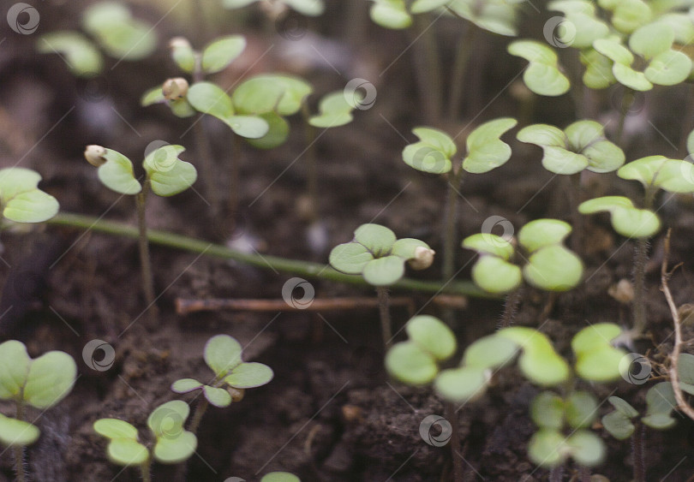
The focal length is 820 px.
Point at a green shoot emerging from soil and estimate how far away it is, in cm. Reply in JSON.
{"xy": [224, 377], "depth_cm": 16.0}
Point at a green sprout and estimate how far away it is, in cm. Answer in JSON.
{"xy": [154, 181], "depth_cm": 16.0}
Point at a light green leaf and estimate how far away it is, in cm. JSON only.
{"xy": [73, 51], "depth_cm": 22.4}
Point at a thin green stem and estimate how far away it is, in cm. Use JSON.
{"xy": [255, 260], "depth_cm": 19.0}
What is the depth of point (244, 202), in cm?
21.9
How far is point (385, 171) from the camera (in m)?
0.226
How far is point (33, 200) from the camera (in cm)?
16.3
